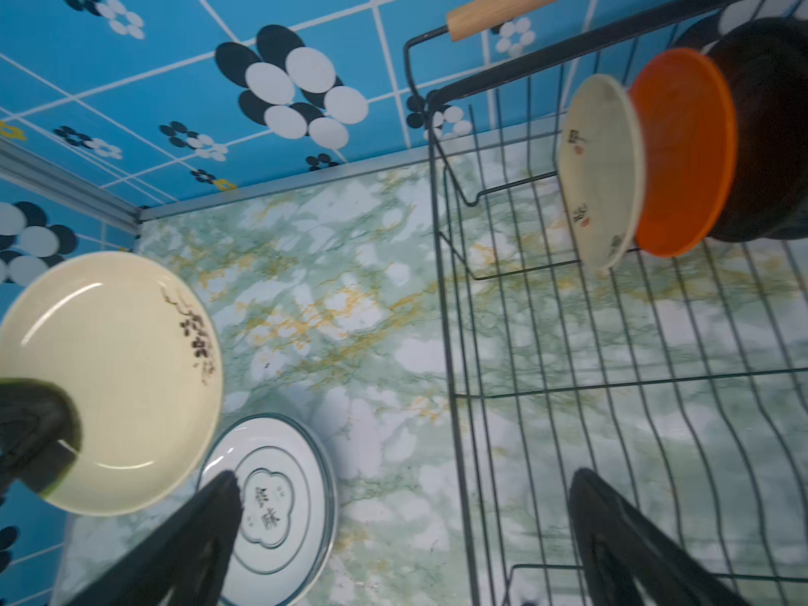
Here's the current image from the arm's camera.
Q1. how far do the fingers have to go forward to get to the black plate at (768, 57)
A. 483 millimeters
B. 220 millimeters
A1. B. 220 millimeters

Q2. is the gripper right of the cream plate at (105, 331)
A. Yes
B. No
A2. A. Yes

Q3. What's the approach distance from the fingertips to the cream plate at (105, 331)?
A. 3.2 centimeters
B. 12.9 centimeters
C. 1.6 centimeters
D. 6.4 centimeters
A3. B. 12.9 centimeters

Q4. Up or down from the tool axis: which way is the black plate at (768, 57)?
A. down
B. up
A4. B. up

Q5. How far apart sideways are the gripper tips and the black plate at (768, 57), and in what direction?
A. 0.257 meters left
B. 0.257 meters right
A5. B. 0.257 meters right

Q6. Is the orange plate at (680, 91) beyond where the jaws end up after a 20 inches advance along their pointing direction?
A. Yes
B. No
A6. B. No

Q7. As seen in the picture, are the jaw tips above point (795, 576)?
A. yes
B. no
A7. A. yes

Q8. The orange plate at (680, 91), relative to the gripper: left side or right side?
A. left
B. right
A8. B. right

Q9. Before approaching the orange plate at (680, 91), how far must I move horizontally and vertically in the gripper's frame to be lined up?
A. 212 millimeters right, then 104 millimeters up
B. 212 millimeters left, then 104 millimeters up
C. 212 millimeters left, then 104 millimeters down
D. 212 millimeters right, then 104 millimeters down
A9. A. 212 millimeters right, then 104 millimeters up

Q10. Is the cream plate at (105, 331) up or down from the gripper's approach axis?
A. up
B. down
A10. B. down

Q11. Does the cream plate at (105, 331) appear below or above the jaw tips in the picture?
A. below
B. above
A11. B. above

